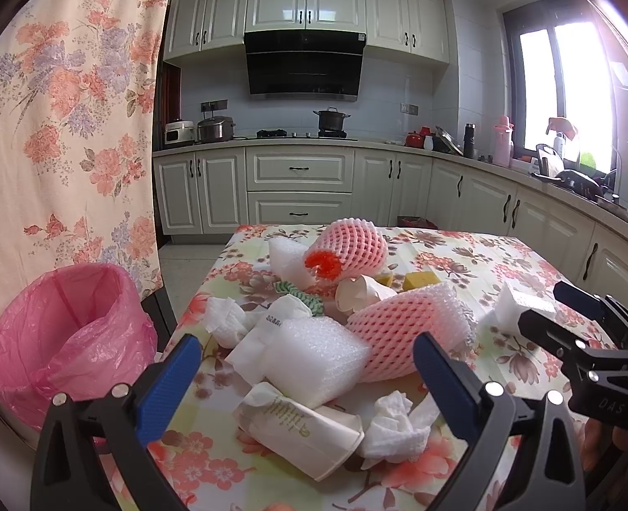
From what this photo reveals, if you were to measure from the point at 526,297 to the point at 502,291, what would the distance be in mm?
42

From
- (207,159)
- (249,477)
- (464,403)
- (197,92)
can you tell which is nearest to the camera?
(464,403)

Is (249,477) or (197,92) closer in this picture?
(249,477)

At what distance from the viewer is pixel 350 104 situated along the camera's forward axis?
192.3 centimetres

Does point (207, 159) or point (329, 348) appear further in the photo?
point (207, 159)

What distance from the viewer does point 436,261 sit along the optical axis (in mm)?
450

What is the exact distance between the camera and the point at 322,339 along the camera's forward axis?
0.190m

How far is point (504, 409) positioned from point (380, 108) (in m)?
2.373

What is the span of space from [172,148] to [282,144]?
941 millimetres

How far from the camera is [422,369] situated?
0.096 meters

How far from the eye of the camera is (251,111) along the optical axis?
6.340 feet

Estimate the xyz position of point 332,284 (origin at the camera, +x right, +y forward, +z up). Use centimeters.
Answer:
(2.2, 30.7, -3.4)

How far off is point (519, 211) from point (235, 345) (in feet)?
3.784

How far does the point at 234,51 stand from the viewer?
150.9 cm

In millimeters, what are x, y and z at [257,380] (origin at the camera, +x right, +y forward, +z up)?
(-51, 207, -112)

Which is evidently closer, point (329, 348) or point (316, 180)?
point (329, 348)

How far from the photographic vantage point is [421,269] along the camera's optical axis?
0.420 meters

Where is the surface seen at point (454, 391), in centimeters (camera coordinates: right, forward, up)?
(4.9, 7.0, -4.6)

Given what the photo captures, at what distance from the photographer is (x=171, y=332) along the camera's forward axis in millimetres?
773

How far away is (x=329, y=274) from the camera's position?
29.9cm

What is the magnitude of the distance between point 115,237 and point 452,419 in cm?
67.2

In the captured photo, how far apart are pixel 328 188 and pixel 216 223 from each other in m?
0.869

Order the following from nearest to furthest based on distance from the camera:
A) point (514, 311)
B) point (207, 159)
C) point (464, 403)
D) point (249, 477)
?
point (464, 403) < point (249, 477) < point (514, 311) < point (207, 159)
